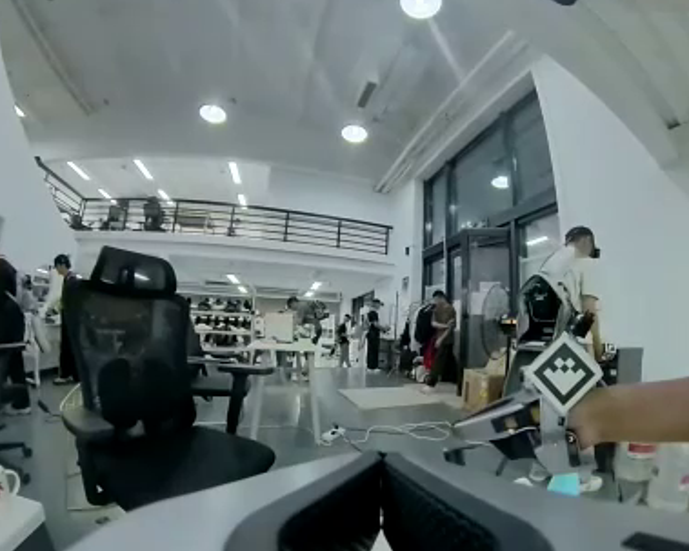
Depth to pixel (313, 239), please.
It's roughly 6.35 meters from the lens.

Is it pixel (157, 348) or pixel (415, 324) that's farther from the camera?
Pixel (415, 324) is more distant.

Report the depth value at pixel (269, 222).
About 6.38 meters from the camera.

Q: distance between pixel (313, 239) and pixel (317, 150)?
That's roughly 2.09 meters.

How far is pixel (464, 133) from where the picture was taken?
4.44 meters from the camera.

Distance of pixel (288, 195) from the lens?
The camera is 6.54 meters from pixel (288, 195).

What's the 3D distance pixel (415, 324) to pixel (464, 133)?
Approximately 3.55 meters.

